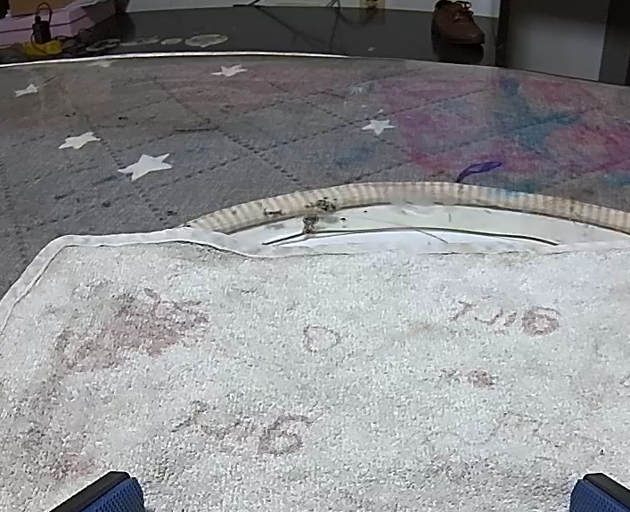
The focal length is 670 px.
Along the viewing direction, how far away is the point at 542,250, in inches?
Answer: ~9.3 inches
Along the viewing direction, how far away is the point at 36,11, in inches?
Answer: ~75.7 inches
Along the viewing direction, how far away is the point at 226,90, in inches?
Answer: ~15.0 inches
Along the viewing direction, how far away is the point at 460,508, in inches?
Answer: ~5.8 inches
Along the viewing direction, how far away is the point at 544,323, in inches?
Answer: ~7.9 inches
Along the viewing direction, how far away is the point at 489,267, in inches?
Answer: ~9.0 inches
